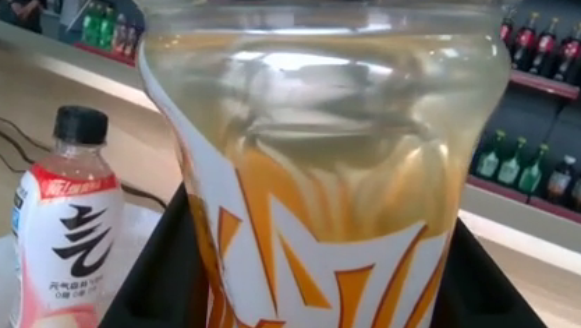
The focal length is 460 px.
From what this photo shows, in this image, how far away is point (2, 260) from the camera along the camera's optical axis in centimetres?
32.8

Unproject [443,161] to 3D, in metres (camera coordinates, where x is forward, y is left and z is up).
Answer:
(0.074, -0.024, 0.000)

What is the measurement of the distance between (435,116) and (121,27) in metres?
2.355

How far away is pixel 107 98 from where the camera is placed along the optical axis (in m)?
0.708

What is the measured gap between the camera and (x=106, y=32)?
216.2cm

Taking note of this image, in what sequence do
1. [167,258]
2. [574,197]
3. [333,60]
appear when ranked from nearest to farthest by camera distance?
1. [333,60]
2. [167,258]
3. [574,197]

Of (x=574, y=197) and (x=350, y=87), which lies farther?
(x=574, y=197)

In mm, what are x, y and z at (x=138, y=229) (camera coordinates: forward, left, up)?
(441, 150, -65)

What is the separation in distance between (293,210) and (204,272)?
0.029m

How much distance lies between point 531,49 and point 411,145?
205.1 centimetres

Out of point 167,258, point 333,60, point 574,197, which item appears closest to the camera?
point 333,60

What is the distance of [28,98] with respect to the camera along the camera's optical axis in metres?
0.780

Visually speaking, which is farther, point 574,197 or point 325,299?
point 574,197

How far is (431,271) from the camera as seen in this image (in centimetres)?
8.0

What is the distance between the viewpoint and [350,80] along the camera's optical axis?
6.9 centimetres

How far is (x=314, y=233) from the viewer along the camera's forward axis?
0.243 ft

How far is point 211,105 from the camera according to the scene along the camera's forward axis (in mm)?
72

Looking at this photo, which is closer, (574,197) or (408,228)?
(408,228)

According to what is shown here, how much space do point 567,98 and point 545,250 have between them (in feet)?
5.533

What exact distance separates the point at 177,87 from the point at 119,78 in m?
0.607

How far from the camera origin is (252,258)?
0.252ft

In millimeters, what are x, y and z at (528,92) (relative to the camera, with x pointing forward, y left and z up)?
(1923, -967, 285)
